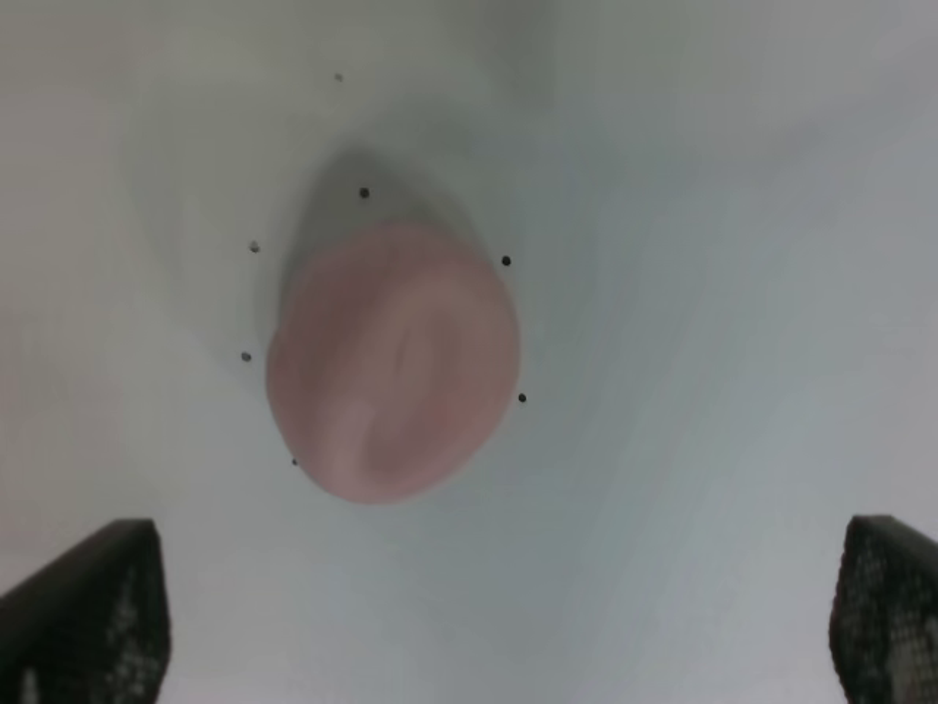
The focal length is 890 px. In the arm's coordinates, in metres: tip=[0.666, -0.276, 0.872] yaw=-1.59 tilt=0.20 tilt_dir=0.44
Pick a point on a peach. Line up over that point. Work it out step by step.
Peach: pixel (392, 379)
Spot straight below the gripper: (505, 384)
Offset right in the image ≈ -0.026 m
Offset up in the image ≈ 0.003 m
Image right, in the arm's axes = (cos(yaw), sin(yaw)) = (cos(-1.59), sin(-1.59)) = (-0.019, -1.000)
Image up, in the arm's axes = (-sin(yaw), cos(yaw)) = (1.000, -0.019)
Move = offset right · image right + offset up · image up = -0.026 · (-0.019, -1.000) + 0.003 · (1.000, -0.019) = (0.003, 0.026) m
New position = tip + move = (0.666, -0.276) + (0.003, 0.026) = (0.669, -0.250) m
Length of the move = √(0.003² + 0.026²) = 0.026 m
Lined up before the move (within 0.02 m)? 0.026 ≥ 0.02, so no
